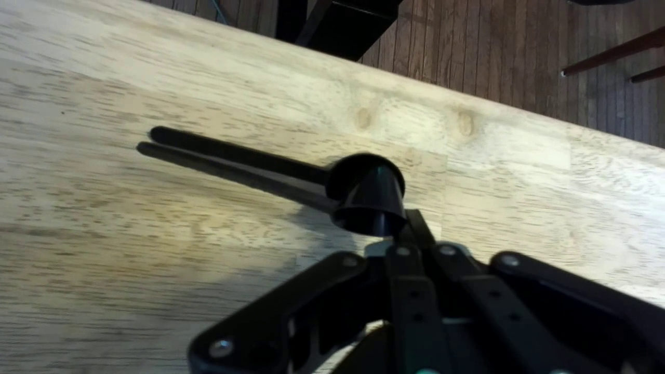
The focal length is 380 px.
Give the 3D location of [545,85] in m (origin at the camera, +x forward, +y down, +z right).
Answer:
(1.533, -0.417, 0.844)

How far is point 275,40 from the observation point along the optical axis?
0.195 m

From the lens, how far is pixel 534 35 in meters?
1.537

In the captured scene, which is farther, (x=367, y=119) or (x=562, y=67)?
(x=562, y=67)

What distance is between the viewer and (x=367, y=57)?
4.143 feet

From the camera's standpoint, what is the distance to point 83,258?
156 millimetres

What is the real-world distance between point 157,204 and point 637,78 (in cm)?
215.6

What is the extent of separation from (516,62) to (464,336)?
164.7cm

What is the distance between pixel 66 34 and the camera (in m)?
0.162

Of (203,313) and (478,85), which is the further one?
(478,85)

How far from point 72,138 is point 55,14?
0.054m

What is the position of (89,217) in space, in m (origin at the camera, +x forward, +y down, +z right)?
(0.158, 0.012, -0.102)

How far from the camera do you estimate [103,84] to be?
0.542 feet

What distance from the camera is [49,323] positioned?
150mm

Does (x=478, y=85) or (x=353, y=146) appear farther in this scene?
(x=478, y=85)

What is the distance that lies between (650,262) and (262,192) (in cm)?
27.7

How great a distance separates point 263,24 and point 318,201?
3.741 feet

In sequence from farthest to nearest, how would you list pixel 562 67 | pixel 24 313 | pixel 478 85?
pixel 562 67, pixel 478 85, pixel 24 313

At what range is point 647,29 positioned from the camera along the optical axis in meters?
1.789

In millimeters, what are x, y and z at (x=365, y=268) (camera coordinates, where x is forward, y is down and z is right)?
(122, 25, 10)

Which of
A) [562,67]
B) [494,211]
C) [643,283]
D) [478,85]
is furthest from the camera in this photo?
[562,67]

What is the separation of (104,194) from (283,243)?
8.0cm

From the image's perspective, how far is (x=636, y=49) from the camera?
1.337 meters
